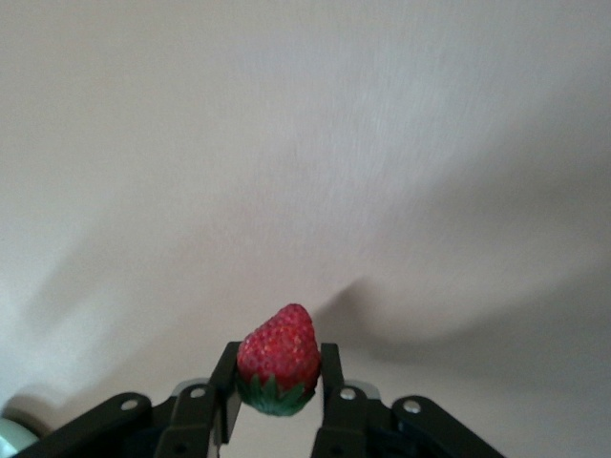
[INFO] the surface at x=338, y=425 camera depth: 101 mm.
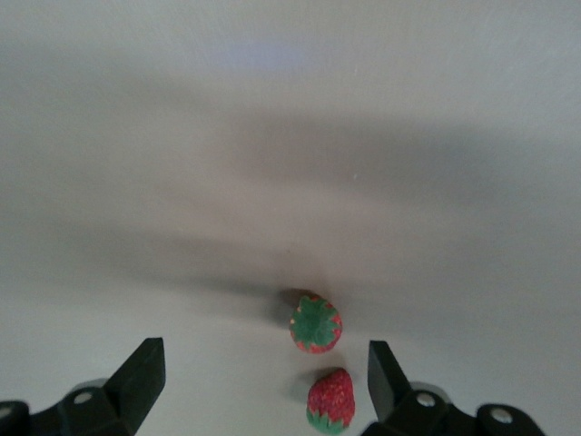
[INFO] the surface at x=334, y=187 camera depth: 189 mm.
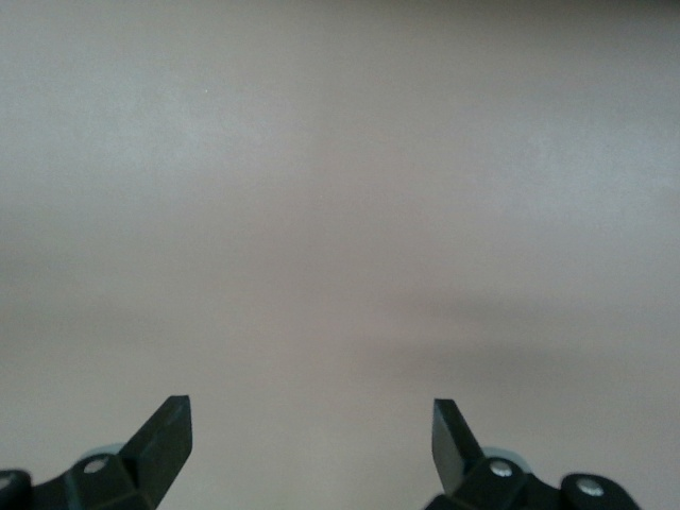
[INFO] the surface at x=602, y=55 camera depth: 523 mm.
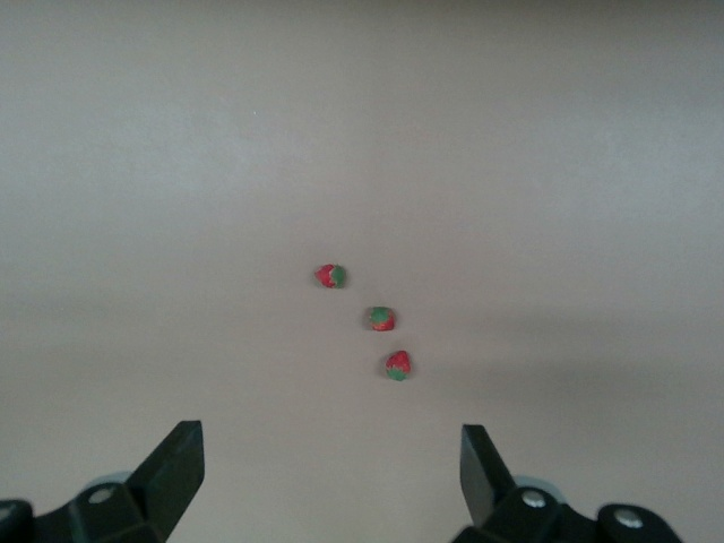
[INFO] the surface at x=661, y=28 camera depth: 516 mm.
